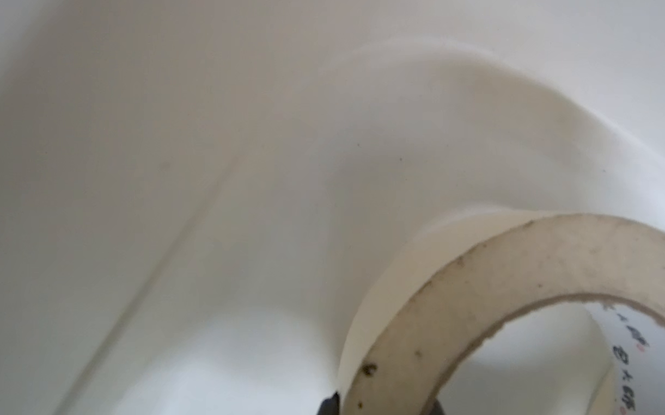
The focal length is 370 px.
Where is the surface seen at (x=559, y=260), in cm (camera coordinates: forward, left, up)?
(7.7, -5.2, -1.1)

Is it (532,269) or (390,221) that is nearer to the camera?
(532,269)

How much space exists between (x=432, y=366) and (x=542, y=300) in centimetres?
2.9

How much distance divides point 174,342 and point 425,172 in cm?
9.4

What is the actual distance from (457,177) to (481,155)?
1.2 centimetres

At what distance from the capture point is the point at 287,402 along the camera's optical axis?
12.3cm

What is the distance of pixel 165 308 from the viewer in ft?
0.378

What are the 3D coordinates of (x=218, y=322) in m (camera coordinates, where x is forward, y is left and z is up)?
(0.118, 0.034, -0.033)

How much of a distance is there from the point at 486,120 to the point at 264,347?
0.346 ft

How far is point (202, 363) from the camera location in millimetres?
118

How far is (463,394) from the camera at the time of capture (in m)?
0.131

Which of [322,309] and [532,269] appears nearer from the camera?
[532,269]

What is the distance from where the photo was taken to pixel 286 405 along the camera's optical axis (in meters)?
0.123

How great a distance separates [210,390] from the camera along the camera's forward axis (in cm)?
11.9

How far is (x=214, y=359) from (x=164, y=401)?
1.6 centimetres

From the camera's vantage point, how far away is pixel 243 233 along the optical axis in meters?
0.117

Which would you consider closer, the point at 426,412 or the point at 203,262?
the point at 426,412

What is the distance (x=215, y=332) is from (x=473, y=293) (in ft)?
0.263

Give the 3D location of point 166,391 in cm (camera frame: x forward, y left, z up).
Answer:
(11.5, 4.8, -5.1)

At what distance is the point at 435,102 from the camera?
4.85 inches

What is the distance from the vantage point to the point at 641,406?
9.6cm
